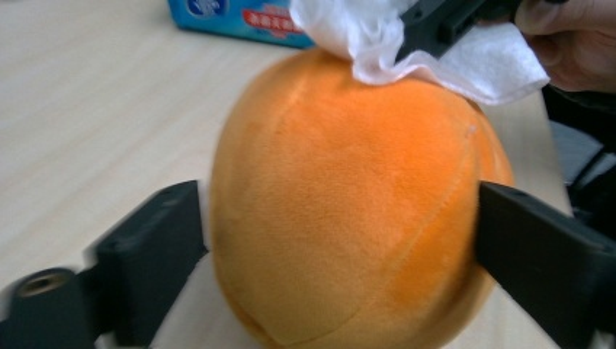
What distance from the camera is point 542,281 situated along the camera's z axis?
2.61 inches

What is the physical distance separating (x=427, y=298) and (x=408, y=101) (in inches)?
2.21

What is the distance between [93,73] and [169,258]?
22.6cm

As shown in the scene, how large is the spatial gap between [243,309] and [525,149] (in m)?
0.27

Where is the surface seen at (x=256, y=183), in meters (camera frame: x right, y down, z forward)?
(-0.014, 0.003, 0.087)

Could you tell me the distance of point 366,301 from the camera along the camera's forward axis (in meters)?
0.08

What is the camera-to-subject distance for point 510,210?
75 millimetres

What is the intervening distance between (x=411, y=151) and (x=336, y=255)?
34mm

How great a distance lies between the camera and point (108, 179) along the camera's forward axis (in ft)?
0.57

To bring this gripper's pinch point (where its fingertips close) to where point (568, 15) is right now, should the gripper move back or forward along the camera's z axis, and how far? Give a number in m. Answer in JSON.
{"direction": "forward", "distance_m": 0.022}

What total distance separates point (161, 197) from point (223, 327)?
0.272 ft

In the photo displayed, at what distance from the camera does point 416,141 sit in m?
0.09

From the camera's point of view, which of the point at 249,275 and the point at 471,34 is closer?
the point at 249,275

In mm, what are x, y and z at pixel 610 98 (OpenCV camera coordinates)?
(194, -48, 199)

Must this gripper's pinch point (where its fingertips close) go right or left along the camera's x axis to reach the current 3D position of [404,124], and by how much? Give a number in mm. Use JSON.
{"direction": "right", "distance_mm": 17}

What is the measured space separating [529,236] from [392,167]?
0.03 meters

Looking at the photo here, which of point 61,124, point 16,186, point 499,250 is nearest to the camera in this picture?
point 499,250

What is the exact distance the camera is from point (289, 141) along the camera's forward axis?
88 millimetres

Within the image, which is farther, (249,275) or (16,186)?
(16,186)

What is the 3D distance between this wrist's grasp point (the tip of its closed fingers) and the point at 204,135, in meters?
0.13

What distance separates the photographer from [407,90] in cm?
9.5

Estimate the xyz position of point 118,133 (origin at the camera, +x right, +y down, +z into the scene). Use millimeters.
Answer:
(-120, -26, 199)

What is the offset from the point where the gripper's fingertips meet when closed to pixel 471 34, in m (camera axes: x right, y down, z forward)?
(0.050, -0.058, 0.002)

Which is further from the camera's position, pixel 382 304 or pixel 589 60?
pixel 589 60

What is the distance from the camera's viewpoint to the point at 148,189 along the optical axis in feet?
0.57

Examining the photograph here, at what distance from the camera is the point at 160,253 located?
0.07 metres

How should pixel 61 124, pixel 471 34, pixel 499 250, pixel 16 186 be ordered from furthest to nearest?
pixel 61 124 → pixel 16 186 → pixel 471 34 → pixel 499 250
